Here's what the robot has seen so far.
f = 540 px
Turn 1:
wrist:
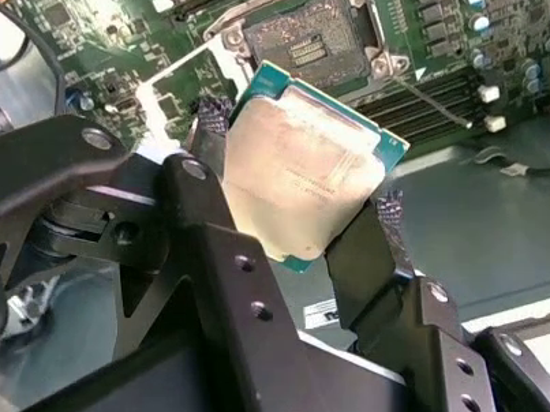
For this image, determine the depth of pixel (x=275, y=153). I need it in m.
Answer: 0.141 metres.
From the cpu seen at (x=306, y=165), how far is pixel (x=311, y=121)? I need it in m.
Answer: 0.012 metres.
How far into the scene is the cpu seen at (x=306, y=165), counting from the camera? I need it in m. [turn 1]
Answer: 0.142 metres.
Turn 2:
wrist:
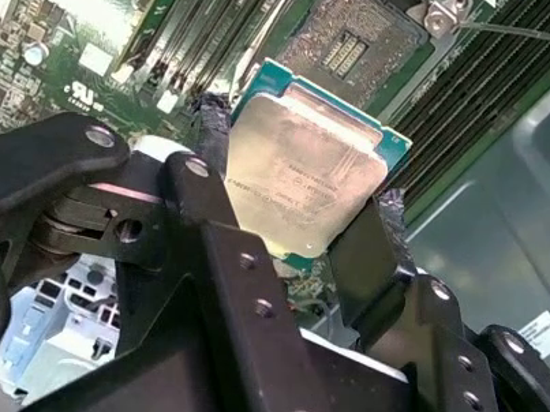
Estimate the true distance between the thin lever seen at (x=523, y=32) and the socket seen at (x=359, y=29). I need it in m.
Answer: 0.070 metres.
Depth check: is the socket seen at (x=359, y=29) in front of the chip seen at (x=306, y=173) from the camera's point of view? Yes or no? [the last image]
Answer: No.
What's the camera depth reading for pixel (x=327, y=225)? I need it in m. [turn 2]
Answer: 0.159 metres.
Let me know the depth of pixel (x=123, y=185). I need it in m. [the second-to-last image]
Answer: 0.102 metres.
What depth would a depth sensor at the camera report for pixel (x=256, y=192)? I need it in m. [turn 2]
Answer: 0.152 metres.
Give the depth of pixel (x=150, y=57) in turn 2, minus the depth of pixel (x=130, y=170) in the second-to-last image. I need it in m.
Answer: 0.140 metres.
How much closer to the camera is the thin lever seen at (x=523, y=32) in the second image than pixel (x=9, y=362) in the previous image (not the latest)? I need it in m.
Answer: 0.085 metres.
